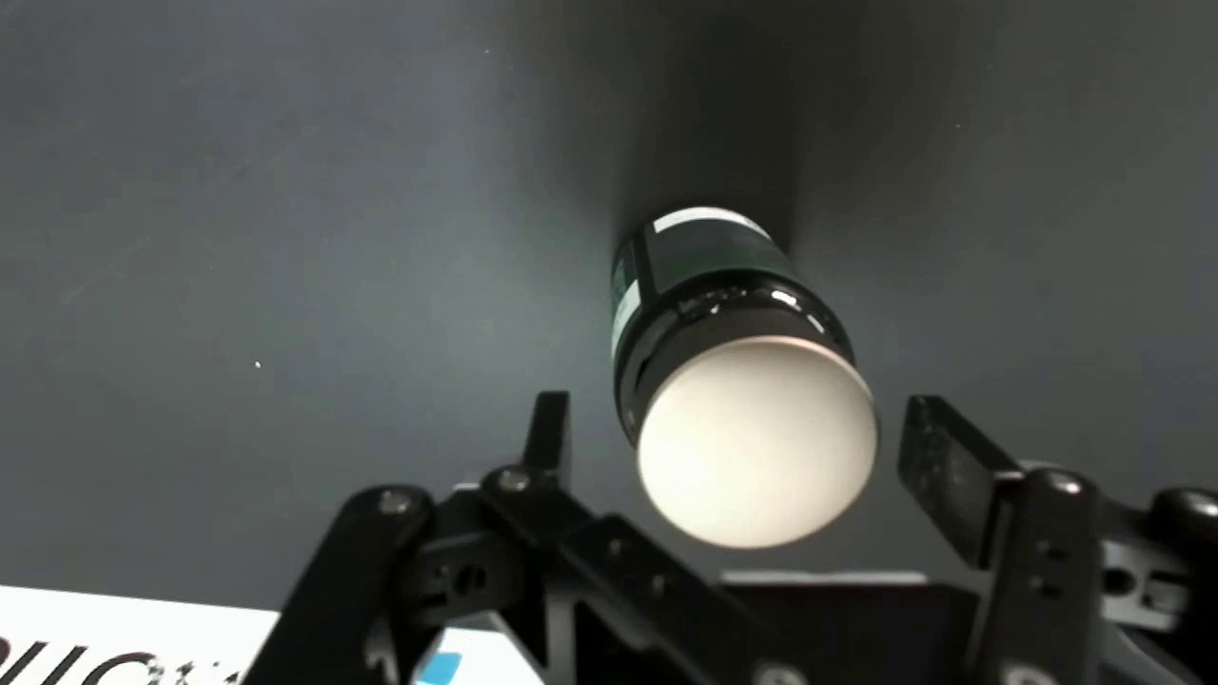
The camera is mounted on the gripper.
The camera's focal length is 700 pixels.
depth at the round brownish cap	15.6 centimetres.
the round brownish cap - width	5.3 centimetres.
